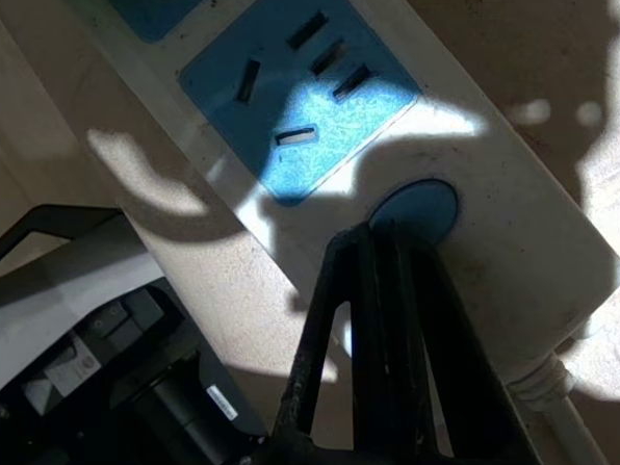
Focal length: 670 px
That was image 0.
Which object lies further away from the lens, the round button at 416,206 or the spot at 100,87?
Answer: spot at 100,87
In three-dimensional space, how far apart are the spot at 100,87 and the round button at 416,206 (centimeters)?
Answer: 8.3
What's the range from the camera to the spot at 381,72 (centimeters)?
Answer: 13.3
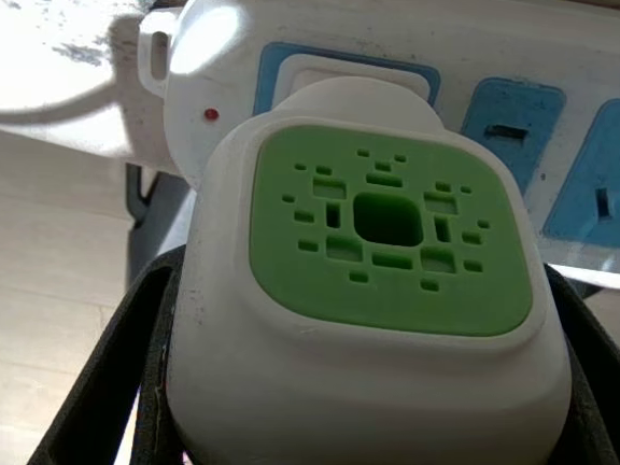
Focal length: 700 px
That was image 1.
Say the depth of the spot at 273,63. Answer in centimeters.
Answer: 14.3
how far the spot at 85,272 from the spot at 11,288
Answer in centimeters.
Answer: 15.1
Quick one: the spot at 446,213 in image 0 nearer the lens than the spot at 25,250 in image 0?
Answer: Yes.
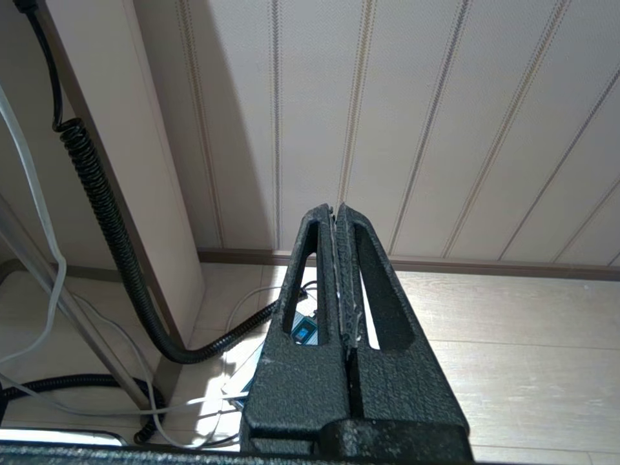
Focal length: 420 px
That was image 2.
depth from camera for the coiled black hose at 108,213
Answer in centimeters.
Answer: 44.0
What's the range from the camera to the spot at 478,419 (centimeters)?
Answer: 71.3
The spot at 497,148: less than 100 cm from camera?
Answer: Yes.
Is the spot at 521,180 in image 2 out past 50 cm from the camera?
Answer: Yes.
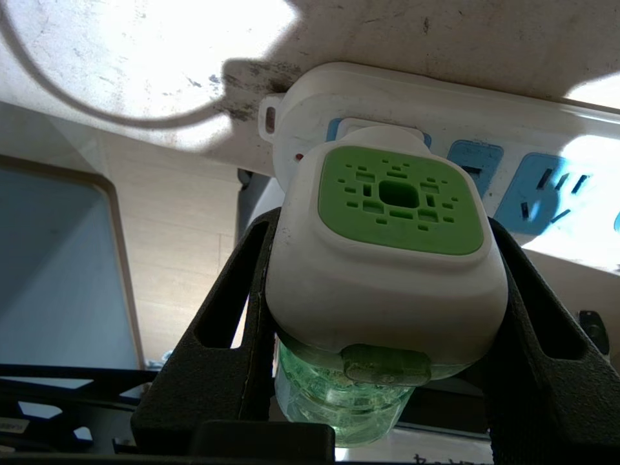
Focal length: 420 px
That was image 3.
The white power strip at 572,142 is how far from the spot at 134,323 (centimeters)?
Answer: 172.2
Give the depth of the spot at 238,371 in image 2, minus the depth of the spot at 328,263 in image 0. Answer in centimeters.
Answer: 64.5
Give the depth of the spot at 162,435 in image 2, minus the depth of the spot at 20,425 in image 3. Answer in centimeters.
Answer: 35.6
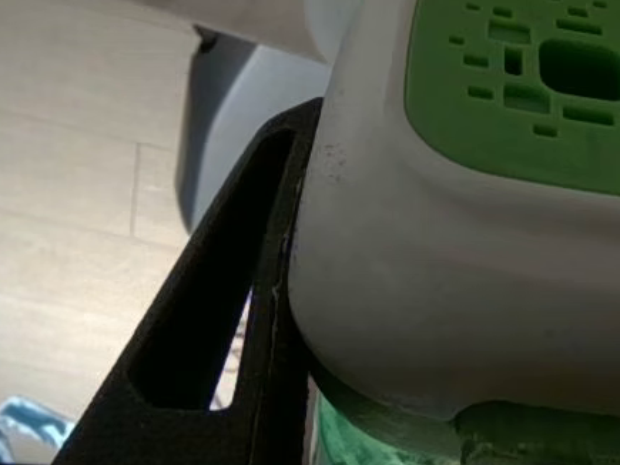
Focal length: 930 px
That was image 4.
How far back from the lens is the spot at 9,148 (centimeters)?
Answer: 134.1
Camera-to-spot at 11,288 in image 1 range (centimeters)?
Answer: 123.2
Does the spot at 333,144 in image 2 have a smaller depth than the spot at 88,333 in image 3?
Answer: Yes.
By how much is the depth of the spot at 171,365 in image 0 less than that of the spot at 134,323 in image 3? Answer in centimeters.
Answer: 96.3
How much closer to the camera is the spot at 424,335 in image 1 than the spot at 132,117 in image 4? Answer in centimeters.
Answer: 118.3
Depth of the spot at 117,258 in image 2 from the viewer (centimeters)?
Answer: 48.3
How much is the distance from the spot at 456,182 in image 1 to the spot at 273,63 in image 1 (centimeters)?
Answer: 5.6
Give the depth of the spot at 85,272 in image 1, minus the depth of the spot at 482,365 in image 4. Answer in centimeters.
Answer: 112.1
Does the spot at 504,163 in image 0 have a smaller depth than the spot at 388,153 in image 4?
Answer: No.
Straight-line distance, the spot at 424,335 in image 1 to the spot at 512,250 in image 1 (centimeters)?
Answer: 2.1
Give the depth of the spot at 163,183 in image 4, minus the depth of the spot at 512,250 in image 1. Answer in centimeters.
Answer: 126.1
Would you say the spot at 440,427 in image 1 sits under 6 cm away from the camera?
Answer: No.
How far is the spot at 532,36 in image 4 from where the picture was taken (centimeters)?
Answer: 8.9
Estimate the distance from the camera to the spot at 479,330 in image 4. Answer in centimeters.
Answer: 7.7
